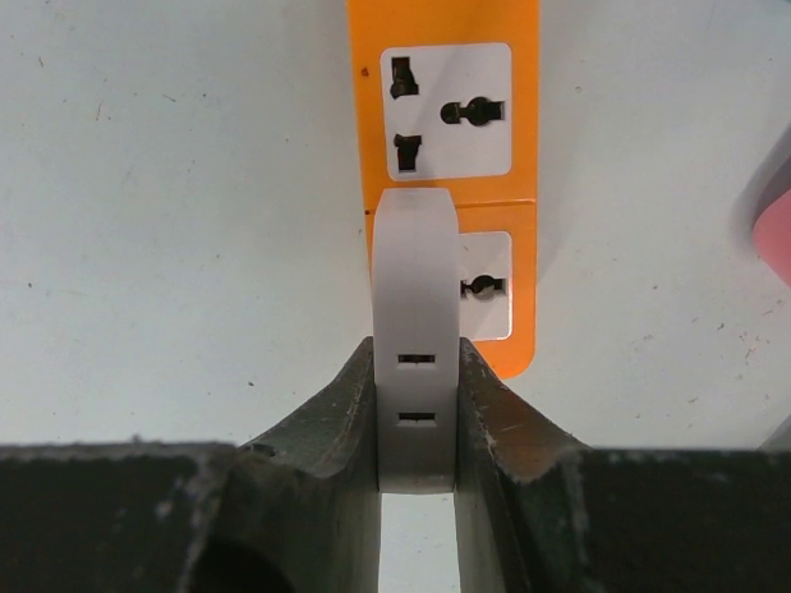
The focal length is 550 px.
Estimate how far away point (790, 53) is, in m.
0.176
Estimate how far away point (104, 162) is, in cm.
16.9
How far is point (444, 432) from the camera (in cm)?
11.6
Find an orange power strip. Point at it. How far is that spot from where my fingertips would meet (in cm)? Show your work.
Where the fingertips would meet: at (417, 351), depth ≈ 14.9 cm
Orange power strip: at (444, 31), depth ≈ 13.7 cm
Forward = object depth - fingertip depth = 13.7 - 14.9 = -1.2 cm
Right of the fingertips ≈ 0.7 cm
Down from the fingertips ≈ -8.1 cm
Total distance = sqrt(forward^2 + right^2 + down^2) = sqrt((-1.2)^2 + 0.7^2 + (-8.1)^2) = 8.2 cm
